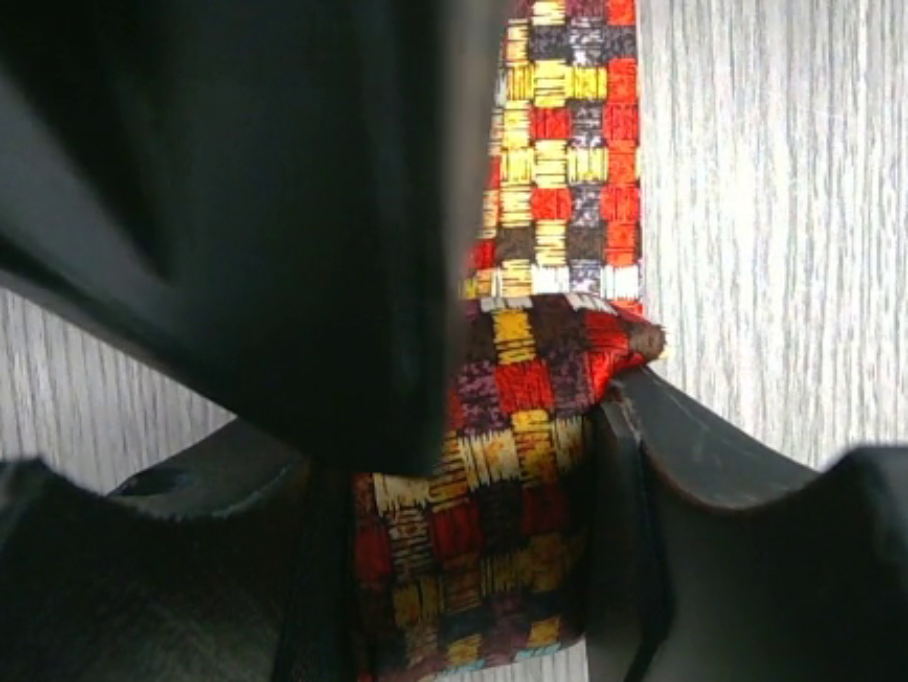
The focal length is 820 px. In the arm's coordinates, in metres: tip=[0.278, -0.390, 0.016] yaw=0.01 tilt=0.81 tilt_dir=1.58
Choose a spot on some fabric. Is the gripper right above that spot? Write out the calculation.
Fabric: at (469, 555)
Where the gripper would land: (483, 326)
Error right in the picture ~ -0.001 m
Error up in the picture ~ -0.025 m
Picture right, in the arm's axes = (cos(yaw), sin(yaw)) = (cos(0.01), sin(0.01)) = (1.000, 0.010)
Picture up, in the arm's axes = (-sin(yaw), cos(yaw)) = (-0.010, 1.000)
Move = error right * picture right + error up * picture up = -0.001 * (1.000, 0.010) + (-0.025) * (-0.010, 1.000) = (-0.001, -0.025) m
Goal = tip + move = (0.278, -0.390) + (-0.001, -0.025) = (0.277, -0.415) m
Distance to move = sqrt((-0.001)**2 + (-0.025)**2) = 0.025 m
Lined up (within 0.02 m)? 0.025 >= 0.02, so no
